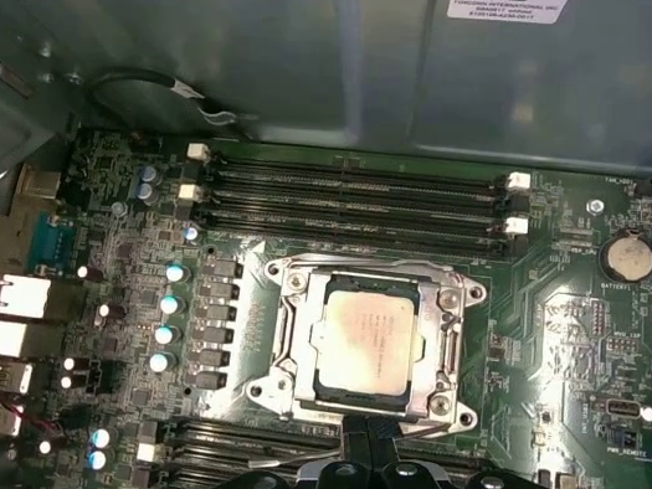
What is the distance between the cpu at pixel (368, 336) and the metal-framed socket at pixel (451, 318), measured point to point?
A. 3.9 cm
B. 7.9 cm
A
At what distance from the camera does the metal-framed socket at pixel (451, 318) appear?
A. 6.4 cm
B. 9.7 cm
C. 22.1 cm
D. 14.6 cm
C
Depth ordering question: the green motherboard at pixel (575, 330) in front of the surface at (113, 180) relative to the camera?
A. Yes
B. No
A
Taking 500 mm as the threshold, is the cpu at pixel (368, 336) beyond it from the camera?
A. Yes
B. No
B
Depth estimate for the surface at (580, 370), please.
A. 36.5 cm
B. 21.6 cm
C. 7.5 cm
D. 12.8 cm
B
